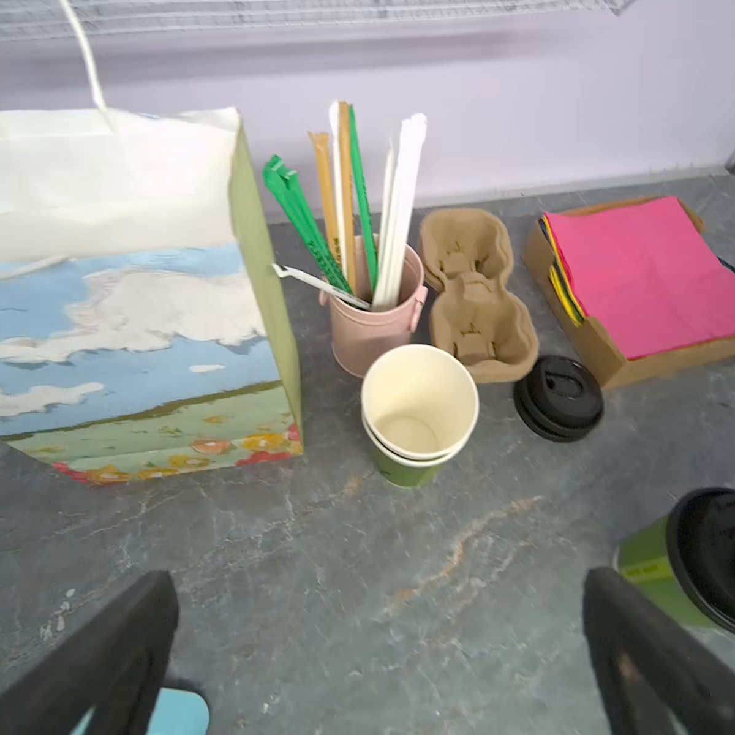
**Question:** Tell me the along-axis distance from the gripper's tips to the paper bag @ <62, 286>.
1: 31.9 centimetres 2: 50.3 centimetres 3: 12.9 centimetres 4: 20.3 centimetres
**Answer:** 3

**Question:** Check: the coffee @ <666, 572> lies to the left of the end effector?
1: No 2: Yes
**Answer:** 1

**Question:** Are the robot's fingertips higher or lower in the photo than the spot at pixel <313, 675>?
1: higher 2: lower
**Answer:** 1

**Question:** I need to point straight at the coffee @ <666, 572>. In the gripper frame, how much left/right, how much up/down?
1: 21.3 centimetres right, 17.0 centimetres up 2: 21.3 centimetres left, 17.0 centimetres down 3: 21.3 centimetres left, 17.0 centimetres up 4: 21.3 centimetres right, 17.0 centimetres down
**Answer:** 4

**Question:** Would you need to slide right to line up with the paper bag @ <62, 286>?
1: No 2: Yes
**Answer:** 1

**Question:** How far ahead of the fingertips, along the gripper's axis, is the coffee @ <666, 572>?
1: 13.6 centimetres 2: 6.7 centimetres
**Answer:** 1

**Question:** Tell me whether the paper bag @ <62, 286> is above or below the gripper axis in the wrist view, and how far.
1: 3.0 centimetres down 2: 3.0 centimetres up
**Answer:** 2

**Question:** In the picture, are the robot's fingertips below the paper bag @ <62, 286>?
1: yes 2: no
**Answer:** 1

